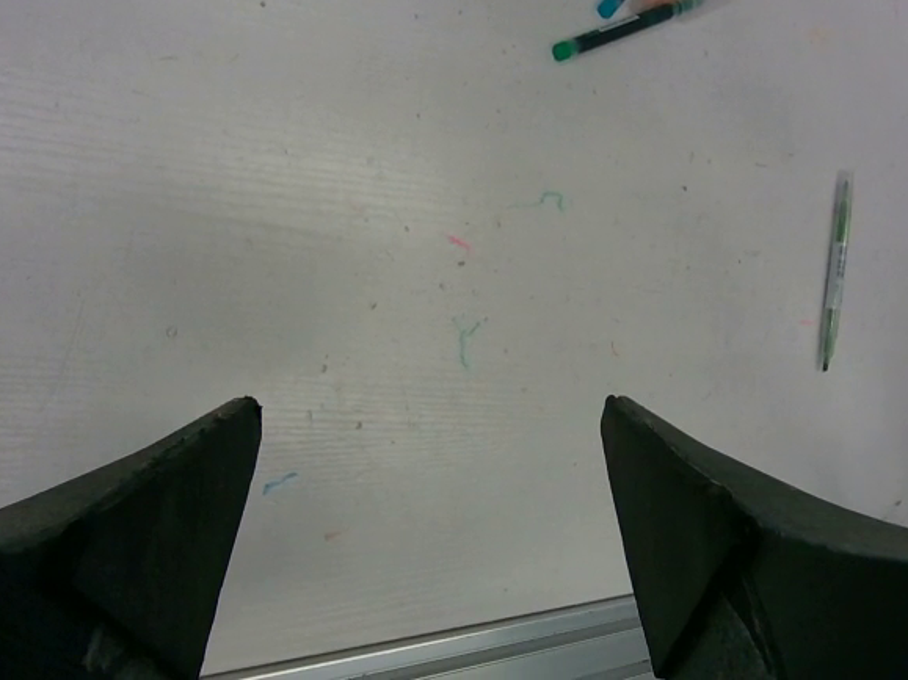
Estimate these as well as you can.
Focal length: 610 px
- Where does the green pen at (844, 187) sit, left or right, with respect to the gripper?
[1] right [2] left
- 1
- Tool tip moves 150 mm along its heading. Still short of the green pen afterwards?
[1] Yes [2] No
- 1
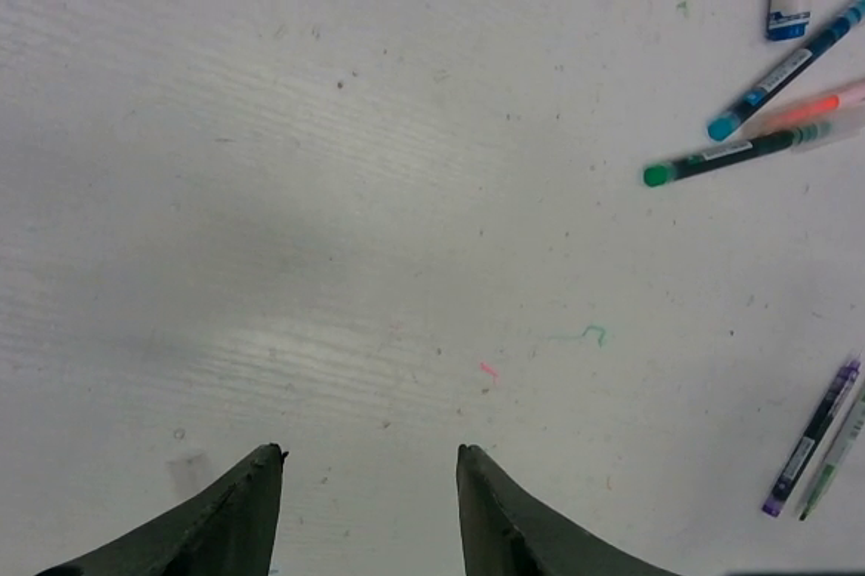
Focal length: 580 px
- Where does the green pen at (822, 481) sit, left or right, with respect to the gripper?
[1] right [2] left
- 1
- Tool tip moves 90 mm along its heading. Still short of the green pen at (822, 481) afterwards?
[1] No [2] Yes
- 2
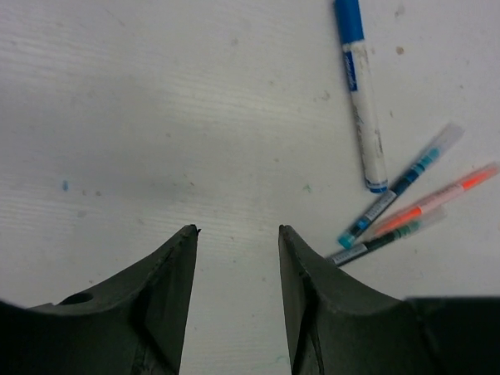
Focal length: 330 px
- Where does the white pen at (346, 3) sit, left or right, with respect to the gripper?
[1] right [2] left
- 1
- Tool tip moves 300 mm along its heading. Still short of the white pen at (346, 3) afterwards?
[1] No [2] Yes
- 1
